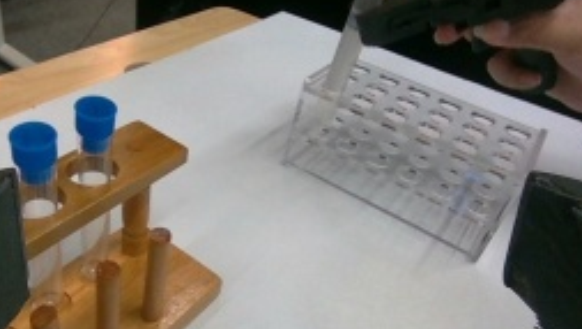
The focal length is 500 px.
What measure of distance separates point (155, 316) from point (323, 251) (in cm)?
12.8

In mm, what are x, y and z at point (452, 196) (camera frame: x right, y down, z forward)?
(105, 22, 349)

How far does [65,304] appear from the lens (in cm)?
23.2

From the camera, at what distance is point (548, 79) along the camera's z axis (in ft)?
1.192

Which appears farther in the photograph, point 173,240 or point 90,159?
point 173,240

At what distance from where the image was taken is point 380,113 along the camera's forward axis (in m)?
0.353

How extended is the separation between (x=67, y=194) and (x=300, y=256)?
0.164 m

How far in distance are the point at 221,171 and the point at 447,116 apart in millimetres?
165

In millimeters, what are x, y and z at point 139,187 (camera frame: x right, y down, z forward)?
(-69, 10, 219)

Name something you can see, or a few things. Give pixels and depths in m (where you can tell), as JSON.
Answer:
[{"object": "clear rack", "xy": [422, 141]}, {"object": "tube", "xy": [346, 54], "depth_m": 0.348}, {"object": "wooden rack", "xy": [109, 274], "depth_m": 0.185}]

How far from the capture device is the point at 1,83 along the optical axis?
1.446 ft

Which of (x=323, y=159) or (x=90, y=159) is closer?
(x=90, y=159)

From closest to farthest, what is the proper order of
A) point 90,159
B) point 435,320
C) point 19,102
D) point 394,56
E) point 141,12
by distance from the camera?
point 90,159 → point 435,320 → point 19,102 → point 394,56 → point 141,12

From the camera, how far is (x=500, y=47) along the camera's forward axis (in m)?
0.367

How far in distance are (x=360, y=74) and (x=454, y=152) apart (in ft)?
0.336

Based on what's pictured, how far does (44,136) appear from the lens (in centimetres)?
16.6

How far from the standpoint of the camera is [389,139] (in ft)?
1.139

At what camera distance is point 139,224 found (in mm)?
256
